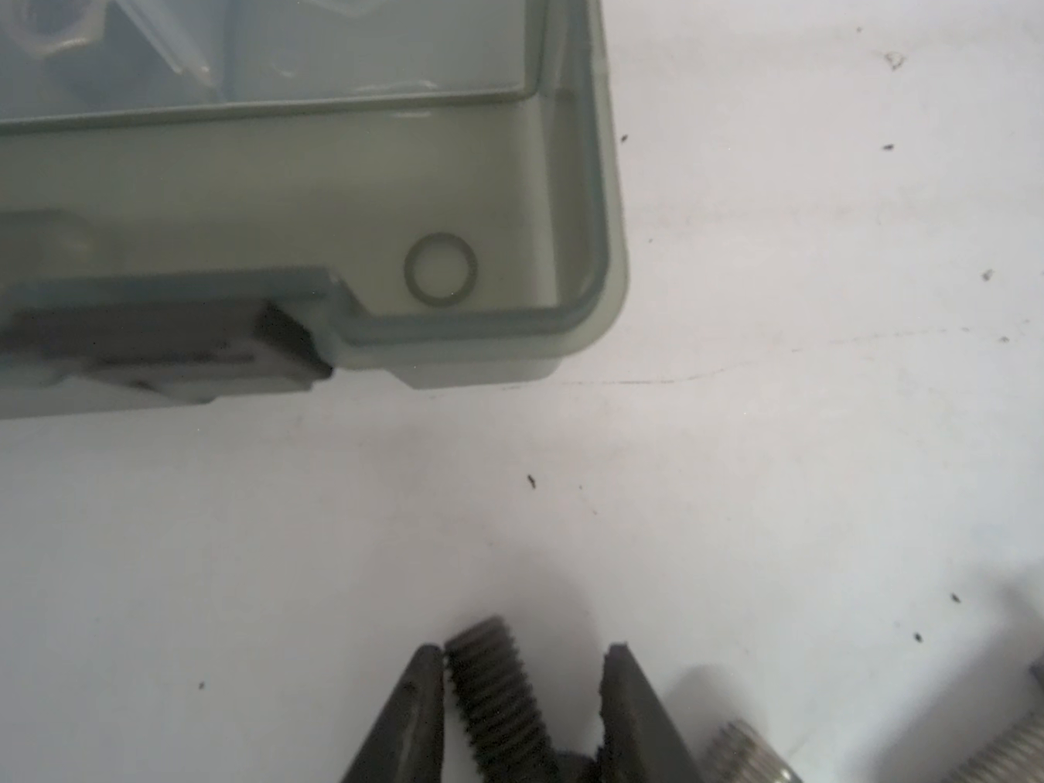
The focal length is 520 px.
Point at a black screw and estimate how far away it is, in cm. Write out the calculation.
Position in the image: (493, 692)
Edge pixels: (466, 726), (537, 704)
Apparent size = √((537 - 466)² + (726 - 704)²) = 74 px
Real size ≈ 1.3 cm
Distance from the camera = focal length × real size / apparent size = 520 × 1.3 / 74 = 9.1 cm
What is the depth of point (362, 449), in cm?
10.8
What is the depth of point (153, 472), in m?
0.11
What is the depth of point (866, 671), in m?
0.10
